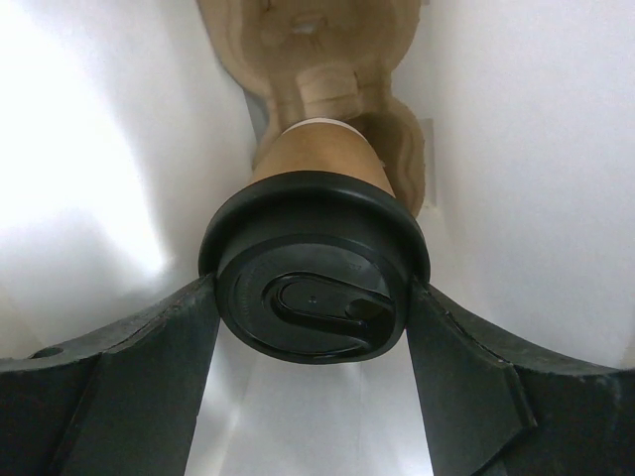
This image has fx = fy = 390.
What's the z-distance of pixel <190, 289> from the camera?
(a) 5.7 centimeters
(b) 12.5 centimeters
Answer:
b
Under 30 centimeters from the camera, pixel <317, 312>?
(a) No
(b) Yes
Answer:
b
From the camera, how far is pixel <317, 351>?
(a) 10.9 centimeters
(b) 15.6 centimeters
Answer:
b
For pixel <425, 368> and pixel <158, 364>, which is farther from the camera?
(a) pixel <425, 368>
(b) pixel <158, 364>
Answer:
a
Find the depth of pixel <186, 426>.
(a) 11.2 centimeters
(b) 6.9 centimeters
Answer:
a
